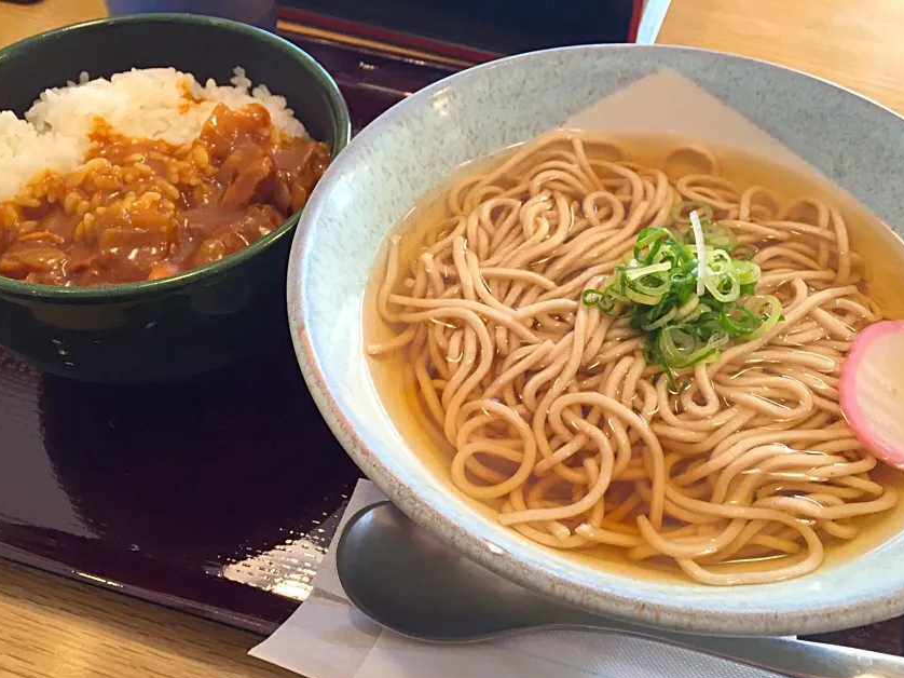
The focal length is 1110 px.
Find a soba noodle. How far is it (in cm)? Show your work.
Location: (601, 379)
Edges: (394, 236), (886, 509)
Size in pixels = √((886 - 394)² + (509 - 236)²) = 563 px
Physical size ≈ 15.2 cm
Distance from the camera = focal length × physical size / size in pixels = 1110 × 15.2 / 563 = 30.0 cm
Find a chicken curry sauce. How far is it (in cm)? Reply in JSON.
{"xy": [152, 204], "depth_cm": 30.7}
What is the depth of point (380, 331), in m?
0.304
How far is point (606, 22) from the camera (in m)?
0.401
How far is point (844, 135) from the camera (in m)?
0.319
